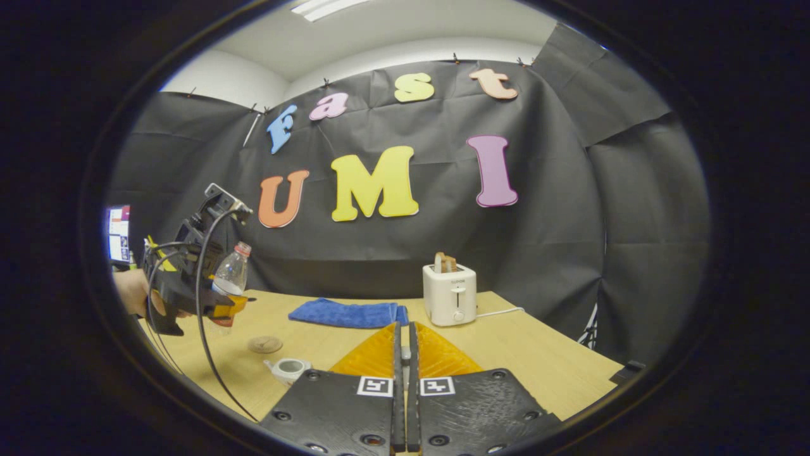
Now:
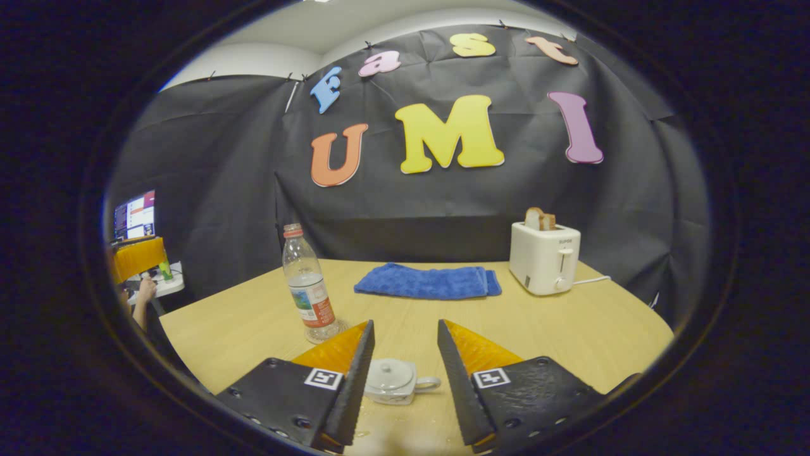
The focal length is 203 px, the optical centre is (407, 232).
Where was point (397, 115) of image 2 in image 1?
[333, 165]
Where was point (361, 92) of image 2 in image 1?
[308, 136]
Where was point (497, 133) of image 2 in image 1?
[414, 184]
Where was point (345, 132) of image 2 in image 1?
[290, 176]
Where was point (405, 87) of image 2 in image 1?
[344, 136]
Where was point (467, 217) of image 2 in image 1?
[384, 260]
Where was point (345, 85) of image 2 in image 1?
[296, 126]
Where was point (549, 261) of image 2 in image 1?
[445, 298]
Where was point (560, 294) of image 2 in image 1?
[462, 325]
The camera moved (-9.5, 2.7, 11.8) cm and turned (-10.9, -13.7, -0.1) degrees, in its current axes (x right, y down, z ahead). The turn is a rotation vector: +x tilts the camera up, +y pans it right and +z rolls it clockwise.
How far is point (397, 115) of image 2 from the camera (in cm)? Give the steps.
Same point in image 1: (333, 165)
Lens distortion: too large to triangulate
Depth by eye ≈ 67.7 cm
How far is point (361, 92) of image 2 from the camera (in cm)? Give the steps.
Same point in image 1: (308, 136)
Lens distortion: too large to triangulate
Depth by eye ≈ 76.1 cm
